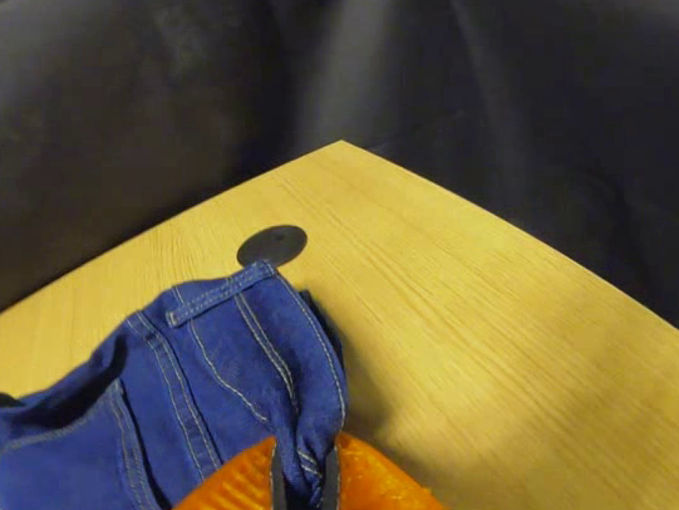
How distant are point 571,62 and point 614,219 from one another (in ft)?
0.88

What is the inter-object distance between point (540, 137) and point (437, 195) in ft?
1.13

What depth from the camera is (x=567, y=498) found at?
0.379ft

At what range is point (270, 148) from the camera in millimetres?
437

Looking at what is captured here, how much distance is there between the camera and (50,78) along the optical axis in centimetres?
26.6

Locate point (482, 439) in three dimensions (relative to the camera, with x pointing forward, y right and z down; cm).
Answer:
(15.0, 6.4, 8.9)

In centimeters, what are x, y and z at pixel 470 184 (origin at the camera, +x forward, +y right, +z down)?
(62.9, 21.5, -13.2)

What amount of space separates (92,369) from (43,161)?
0.837 feet

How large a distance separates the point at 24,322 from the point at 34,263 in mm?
78

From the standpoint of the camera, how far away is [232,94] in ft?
1.24

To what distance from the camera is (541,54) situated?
1.451 feet

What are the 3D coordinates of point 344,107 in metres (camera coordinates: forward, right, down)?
(0.455, 0.009, -0.201)

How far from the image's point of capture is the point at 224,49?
1.136ft

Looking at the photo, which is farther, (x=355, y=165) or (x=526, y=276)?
(x=355, y=165)

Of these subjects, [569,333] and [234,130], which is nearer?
[569,333]

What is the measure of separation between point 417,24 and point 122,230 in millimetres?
460

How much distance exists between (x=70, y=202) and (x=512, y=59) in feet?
1.96

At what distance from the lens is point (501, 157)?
0.60 meters

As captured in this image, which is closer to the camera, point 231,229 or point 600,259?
point 231,229

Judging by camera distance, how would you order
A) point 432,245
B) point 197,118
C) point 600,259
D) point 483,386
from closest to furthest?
point 483,386 < point 432,245 < point 197,118 < point 600,259

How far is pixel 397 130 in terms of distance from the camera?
0.51 metres

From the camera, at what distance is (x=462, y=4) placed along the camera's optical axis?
1.475 ft

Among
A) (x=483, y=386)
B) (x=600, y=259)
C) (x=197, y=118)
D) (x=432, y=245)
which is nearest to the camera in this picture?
(x=483, y=386)
